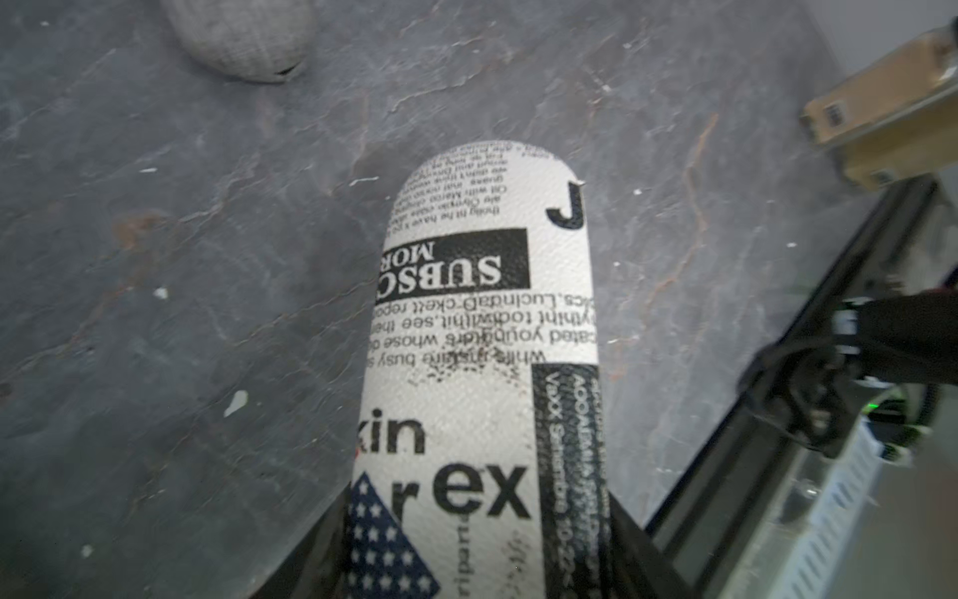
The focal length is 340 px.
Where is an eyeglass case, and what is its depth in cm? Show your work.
Location: (488, 311)
Edges: (365, 369), (598, 369)
Apparent size = 598 - 365 = 233 px
Physical size: about 5.9 cm
Depth = focal length * physical size / apparent size = 340 * 5.9 / 233 = 8.6 cm
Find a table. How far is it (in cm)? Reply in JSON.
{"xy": [155, 259], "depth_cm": 14.6}
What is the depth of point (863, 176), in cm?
33.2
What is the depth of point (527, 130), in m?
0.222
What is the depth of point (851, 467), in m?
0.267
